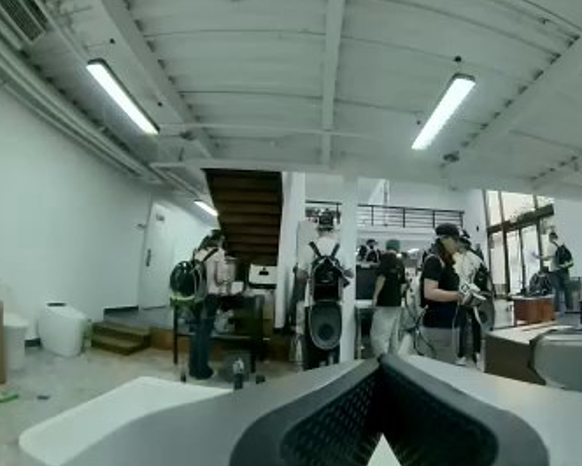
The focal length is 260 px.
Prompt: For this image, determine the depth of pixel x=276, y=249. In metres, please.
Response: ~5.287 metres

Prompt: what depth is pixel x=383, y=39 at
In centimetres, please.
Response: ~161.1 centimetres

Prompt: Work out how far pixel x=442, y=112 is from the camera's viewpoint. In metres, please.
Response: ~1.852 metres

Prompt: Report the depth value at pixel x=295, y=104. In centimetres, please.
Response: ~265.4 centimetres

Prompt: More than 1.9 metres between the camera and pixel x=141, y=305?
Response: yes

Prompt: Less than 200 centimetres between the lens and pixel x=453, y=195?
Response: no

